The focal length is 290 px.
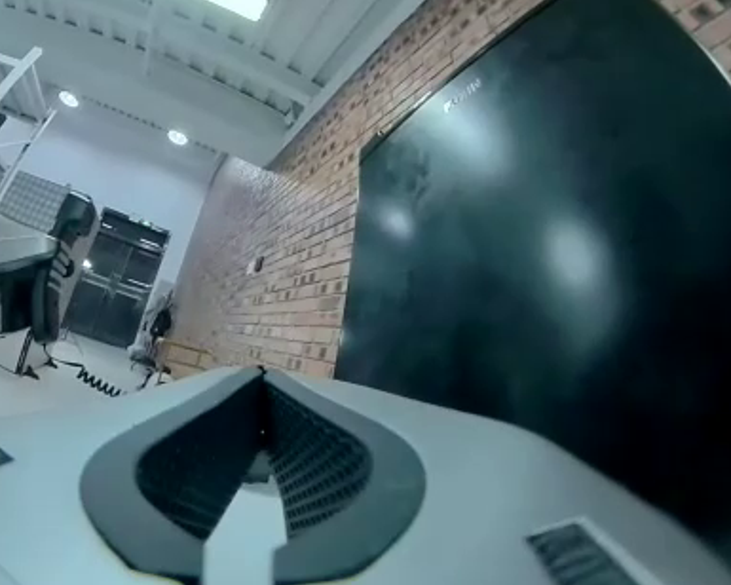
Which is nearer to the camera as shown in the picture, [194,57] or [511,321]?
[511,321]

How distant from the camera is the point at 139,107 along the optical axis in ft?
5.117

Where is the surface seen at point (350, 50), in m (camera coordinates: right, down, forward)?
(0.004, -1.673, 1.607)

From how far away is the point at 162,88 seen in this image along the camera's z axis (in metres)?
1.454

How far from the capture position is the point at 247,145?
207.2 centimetres

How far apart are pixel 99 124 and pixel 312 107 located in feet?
15.742

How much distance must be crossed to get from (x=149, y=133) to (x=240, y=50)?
3990mm

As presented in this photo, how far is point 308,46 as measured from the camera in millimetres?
1557

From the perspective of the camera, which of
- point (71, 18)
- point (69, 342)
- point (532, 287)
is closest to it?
point (532, 287)

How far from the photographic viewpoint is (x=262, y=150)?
2146 millimetres

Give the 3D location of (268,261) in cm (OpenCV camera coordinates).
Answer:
(-56.6, -17.6, 163.4)

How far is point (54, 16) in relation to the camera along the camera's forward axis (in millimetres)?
695

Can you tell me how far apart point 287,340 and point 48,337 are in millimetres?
1049

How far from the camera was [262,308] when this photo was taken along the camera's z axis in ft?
4.980

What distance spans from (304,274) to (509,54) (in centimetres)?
113.8

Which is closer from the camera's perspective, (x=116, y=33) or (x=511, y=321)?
(x=511, y=321)

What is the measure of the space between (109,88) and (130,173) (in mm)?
3126

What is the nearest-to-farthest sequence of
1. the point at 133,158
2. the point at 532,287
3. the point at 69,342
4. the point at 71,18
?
the point at 532,287, the point at 71,18, the point at 69,342, the point at 133,158

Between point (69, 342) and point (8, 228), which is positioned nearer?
point (8, 228)

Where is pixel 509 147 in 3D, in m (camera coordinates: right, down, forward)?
(0.126, -0.112, 0.222)

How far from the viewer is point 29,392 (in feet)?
3.936

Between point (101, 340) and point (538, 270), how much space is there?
21.439ft

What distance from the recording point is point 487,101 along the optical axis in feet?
0.796
